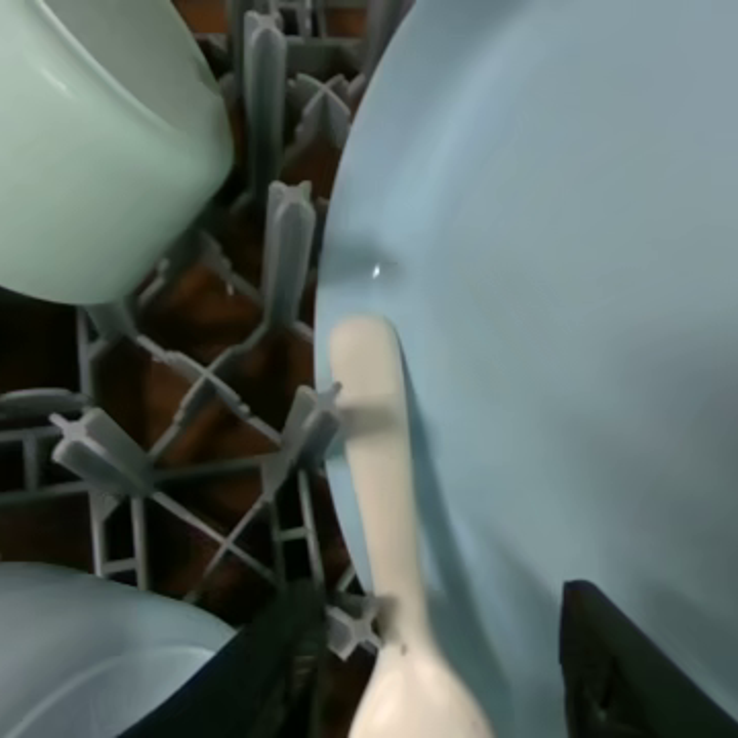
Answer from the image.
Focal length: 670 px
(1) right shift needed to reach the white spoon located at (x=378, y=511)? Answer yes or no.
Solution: no
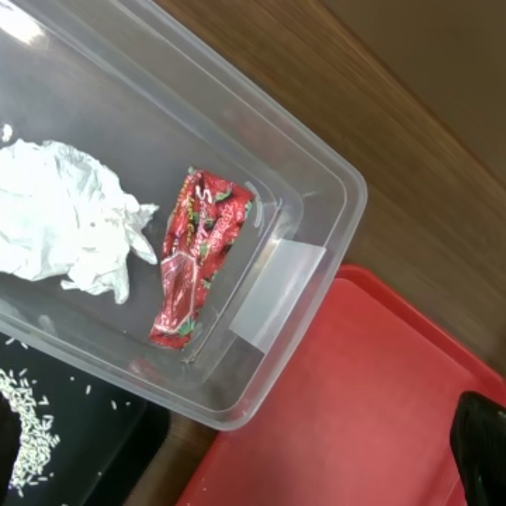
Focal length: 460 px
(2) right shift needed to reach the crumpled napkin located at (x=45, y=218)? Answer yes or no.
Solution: no
